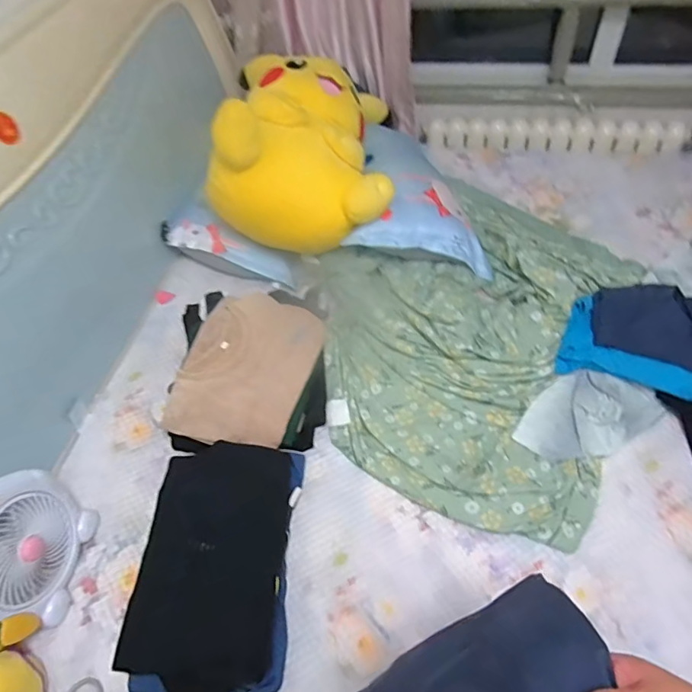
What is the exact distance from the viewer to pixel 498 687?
0.423 metres

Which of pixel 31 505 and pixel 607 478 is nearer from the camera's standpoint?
pixel 31 505

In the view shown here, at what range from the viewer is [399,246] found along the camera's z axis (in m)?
1.279

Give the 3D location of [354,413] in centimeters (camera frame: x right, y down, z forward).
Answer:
(1.8, 15.4, 116.2)

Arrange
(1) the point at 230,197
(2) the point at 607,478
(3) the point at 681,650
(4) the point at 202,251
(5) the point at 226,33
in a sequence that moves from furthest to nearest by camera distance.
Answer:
(5) the point at 226,33
(4) the point at 202,251
(1) the point at 230,197
(2) the point at 607,478
(3) the point at 681,650

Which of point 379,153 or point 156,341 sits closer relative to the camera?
point 156,341

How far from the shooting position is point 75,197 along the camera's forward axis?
3.661 ft

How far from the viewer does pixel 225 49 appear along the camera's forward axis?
5.947ft

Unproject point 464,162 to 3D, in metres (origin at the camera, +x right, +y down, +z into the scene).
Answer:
(0.419, -0.648, 1.801)

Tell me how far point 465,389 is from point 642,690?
79.1cm

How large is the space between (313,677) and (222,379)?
583 mm

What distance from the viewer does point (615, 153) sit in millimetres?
1892

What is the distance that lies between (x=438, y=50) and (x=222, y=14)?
1.034m

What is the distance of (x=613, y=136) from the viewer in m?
1.880

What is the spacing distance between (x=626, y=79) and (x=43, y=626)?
7.793ft

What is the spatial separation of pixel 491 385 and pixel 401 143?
36.07 inches

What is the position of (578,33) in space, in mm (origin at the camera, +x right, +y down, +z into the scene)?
(830, -1115, 1816)

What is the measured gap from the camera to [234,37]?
178.2 cm

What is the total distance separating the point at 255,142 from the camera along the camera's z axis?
3.823ft

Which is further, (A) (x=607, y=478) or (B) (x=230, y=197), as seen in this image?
(B) (x=230, y=197)

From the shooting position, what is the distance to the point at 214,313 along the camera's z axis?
4.010 ft

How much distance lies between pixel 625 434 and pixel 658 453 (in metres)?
0.073

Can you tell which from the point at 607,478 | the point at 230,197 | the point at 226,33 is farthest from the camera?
the point at 226,33
